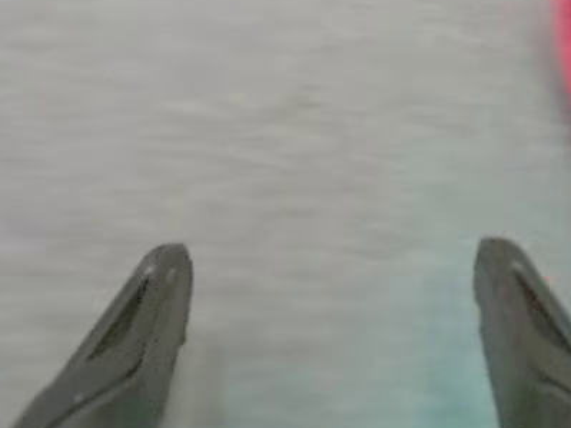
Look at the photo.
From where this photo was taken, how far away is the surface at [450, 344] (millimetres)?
~122 millimetres.
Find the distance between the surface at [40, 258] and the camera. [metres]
~0.116 metres.
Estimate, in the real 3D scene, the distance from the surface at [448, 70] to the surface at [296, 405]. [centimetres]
~9.1 centimetres.
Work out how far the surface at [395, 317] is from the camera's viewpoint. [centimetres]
~12.3 centimetres.
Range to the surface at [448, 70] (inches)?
~6.5 inches.
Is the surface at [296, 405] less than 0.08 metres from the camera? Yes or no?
No.
